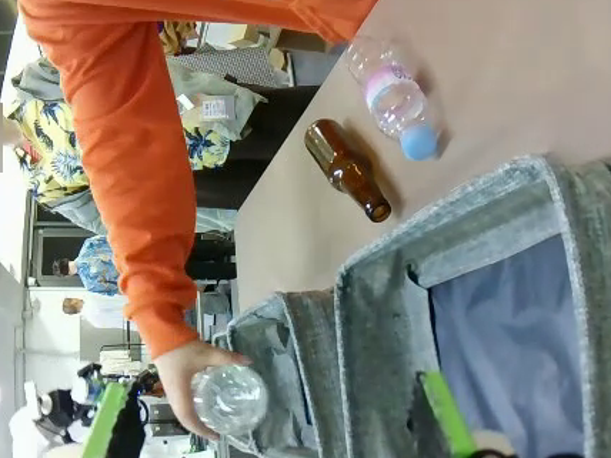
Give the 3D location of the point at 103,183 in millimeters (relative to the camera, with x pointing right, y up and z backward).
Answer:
(-246, 57, -593)

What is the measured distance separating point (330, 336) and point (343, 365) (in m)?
0.098

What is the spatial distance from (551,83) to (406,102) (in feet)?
0.544

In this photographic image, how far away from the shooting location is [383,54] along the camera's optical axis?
21.89 inches

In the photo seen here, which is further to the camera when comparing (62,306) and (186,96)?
(62,306)

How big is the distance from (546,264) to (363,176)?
26.5cm

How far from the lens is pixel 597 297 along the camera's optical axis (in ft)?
0.729

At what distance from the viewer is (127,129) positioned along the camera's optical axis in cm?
59.5

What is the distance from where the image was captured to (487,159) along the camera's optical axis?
0.405m

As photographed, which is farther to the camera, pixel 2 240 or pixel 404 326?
pixel 2 240

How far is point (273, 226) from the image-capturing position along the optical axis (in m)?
0.981

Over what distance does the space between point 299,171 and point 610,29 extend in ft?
1.983

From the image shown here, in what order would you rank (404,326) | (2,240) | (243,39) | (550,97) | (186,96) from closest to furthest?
1. (550,97)
2. (404,326)
3. (186,96)
4. (243,39)
5. (2,240)

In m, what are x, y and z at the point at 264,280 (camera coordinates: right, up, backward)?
(-0.082, -0.104, -1.037)

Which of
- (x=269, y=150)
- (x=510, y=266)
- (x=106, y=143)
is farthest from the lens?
(x=269, y=150)

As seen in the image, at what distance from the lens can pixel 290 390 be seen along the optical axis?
0.805 meters

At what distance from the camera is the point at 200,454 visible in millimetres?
2220

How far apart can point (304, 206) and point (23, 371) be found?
5081mm

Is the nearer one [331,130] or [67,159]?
[331,130]

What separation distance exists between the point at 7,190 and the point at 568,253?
5.731 m

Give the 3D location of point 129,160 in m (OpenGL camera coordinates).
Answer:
(-0.212, 0.084, -0.592)

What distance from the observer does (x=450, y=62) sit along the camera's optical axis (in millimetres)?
447

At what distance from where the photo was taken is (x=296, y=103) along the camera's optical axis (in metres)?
1.284
